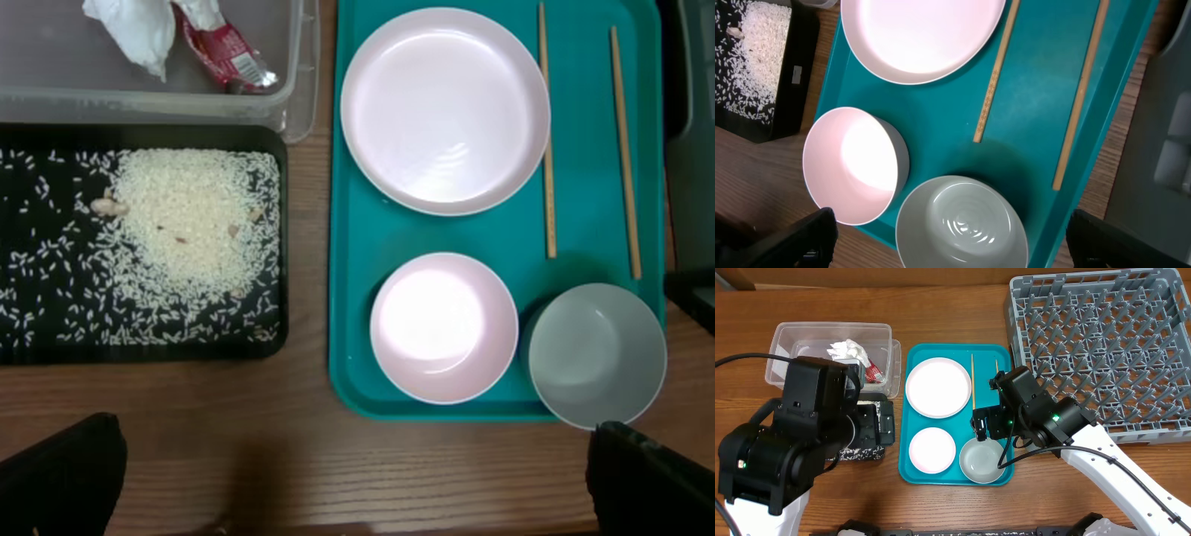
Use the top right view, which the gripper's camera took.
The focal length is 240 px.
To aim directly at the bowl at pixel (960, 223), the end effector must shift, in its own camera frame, down.
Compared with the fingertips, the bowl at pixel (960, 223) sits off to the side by 1cm to the right.
